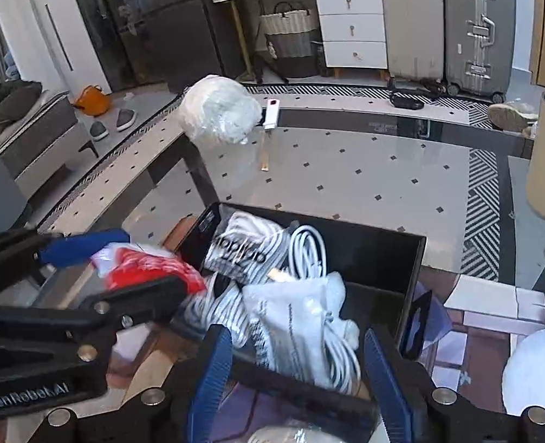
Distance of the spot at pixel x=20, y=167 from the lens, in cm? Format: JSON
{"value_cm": 133.9}

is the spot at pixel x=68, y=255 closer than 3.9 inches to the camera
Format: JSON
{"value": false}

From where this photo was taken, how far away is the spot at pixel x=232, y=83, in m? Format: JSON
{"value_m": 0.496}

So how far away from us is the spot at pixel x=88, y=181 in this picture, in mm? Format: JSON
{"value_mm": 1591}

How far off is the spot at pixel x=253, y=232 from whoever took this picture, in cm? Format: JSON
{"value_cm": 25.0}

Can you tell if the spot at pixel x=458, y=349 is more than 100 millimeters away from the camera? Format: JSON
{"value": true}

